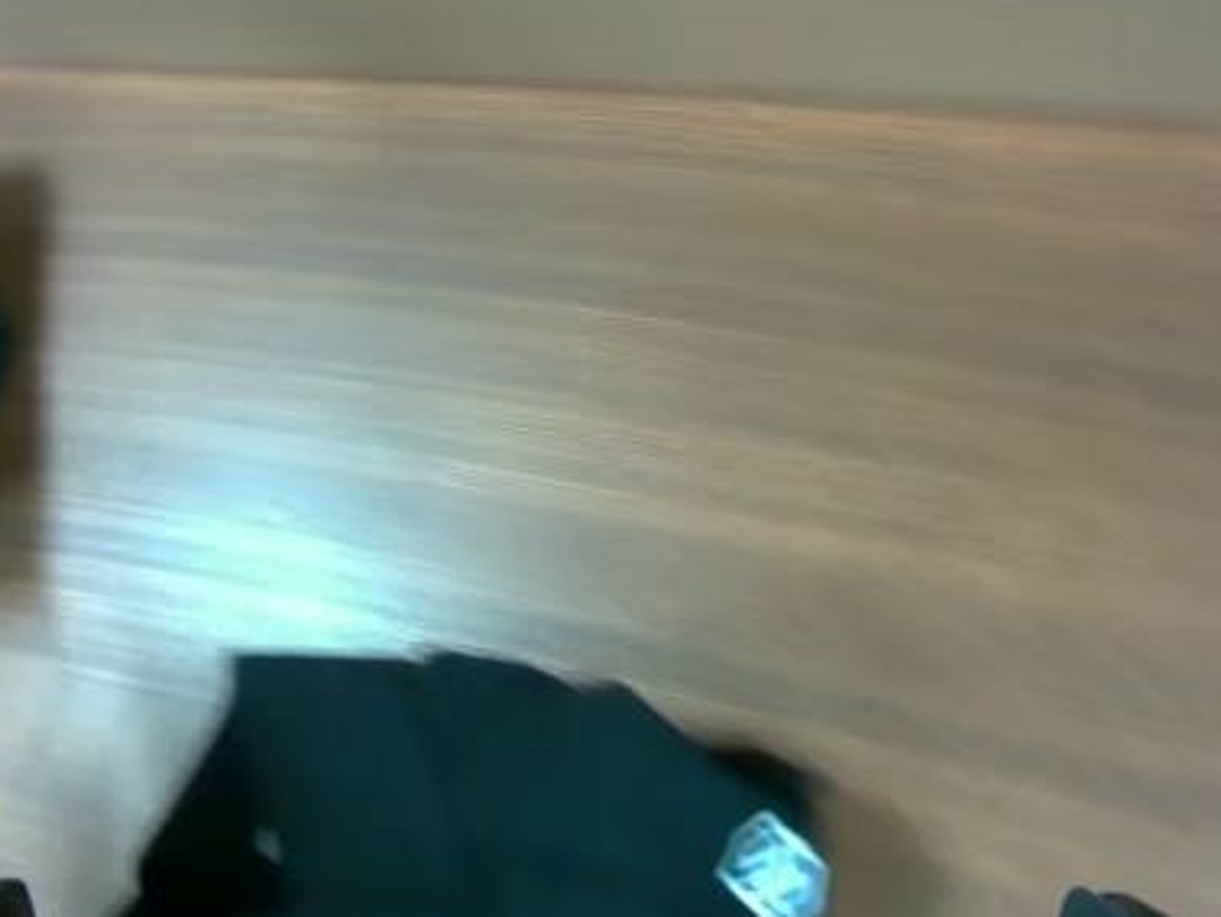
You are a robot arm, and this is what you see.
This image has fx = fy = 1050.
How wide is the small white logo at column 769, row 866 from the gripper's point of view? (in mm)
28 millimeters

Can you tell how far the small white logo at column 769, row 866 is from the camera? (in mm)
272 millimeters

